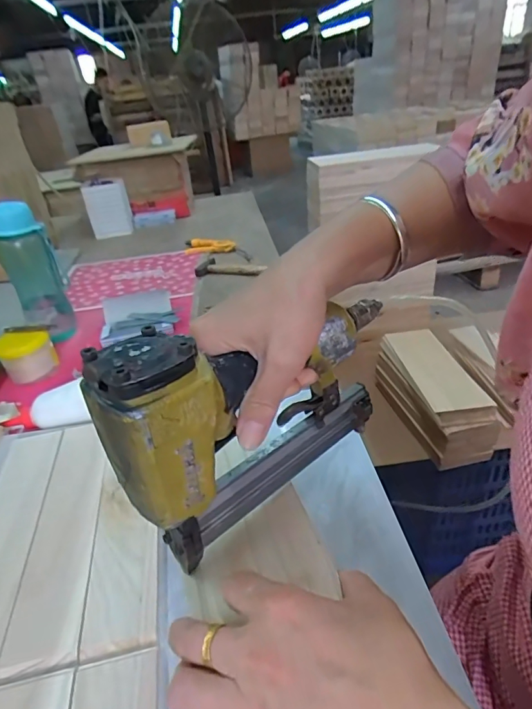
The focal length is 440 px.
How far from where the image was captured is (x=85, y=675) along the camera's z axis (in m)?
0.31

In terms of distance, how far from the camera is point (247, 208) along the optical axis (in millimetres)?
1513

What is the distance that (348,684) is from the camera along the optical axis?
199mm

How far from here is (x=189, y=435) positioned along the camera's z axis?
0.23 m

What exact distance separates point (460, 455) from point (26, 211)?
83.6 cm

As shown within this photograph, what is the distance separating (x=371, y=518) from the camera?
15.89 inches

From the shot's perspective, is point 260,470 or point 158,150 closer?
point 260,470

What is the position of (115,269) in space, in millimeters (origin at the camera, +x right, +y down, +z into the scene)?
(-369, -208, 1075)

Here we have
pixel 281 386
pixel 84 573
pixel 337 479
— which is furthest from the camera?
pixel 337 479

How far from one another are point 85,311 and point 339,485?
671mm

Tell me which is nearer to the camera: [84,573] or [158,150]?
[84,573]

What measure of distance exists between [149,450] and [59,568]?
24.9 cm

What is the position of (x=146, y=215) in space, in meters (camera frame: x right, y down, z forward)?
(-0.370, -0.431, 1.355)

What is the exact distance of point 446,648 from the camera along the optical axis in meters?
0.31

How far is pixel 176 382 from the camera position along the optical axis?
0.732 ft

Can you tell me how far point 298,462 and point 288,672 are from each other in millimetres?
156

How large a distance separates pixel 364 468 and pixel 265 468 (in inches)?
6.24

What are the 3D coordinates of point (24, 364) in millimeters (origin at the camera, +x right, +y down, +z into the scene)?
(-380, 16, 688)

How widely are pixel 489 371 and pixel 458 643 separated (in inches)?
27.48

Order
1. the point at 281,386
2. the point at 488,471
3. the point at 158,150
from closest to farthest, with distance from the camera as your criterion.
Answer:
the point at 281,386 → the point at 488,471 → the point at 158,150

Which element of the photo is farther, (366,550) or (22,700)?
(366,550)

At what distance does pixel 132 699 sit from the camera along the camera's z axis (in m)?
0.29

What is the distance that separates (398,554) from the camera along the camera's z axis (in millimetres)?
372
